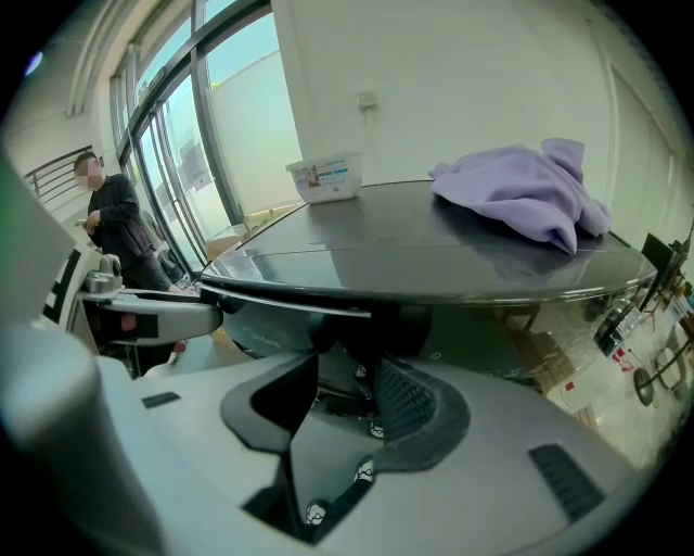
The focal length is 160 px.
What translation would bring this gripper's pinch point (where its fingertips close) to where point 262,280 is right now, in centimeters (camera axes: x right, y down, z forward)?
(-6.0, -4.6, 1.6)

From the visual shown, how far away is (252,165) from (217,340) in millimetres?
1405

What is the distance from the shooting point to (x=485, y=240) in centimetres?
11.4

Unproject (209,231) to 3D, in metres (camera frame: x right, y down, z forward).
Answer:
(-1.579, -0.461, 1.537)

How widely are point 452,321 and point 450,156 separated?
0.888 metres

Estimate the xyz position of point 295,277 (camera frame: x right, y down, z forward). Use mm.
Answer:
(-38, 4, 119)

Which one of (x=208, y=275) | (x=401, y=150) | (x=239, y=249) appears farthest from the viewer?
(x=401, y=150)

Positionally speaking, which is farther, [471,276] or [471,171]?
[471,171]

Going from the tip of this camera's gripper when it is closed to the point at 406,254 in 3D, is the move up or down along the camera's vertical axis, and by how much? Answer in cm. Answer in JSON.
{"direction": "up", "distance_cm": 6.6}

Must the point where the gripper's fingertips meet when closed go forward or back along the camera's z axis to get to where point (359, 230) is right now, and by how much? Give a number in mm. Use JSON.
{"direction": "forward", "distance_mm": 51}

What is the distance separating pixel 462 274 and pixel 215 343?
1549 mm

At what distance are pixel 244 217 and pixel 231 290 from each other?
35.14 inches

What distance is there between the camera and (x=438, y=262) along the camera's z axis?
0.107 meters

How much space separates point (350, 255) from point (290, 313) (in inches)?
2.48

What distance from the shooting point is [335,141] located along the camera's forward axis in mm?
672

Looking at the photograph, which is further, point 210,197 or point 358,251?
point 210,197

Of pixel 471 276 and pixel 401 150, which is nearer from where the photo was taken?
pixel 471 276

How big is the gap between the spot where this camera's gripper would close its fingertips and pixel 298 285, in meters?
0.052

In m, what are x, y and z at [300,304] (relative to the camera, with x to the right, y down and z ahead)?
(-0.032, 0.023, 0.110)

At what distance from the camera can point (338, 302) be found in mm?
105

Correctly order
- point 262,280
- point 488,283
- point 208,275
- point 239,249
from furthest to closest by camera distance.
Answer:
point 239,249, point 208,275, point 262,280, point 488,283

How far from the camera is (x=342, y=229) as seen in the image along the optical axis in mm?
166

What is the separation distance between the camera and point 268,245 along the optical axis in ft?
0.558

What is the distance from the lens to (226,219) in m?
1.396

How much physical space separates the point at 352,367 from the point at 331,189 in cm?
31.1

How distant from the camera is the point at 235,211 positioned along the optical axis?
1296mm

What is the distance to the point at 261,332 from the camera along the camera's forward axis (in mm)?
135
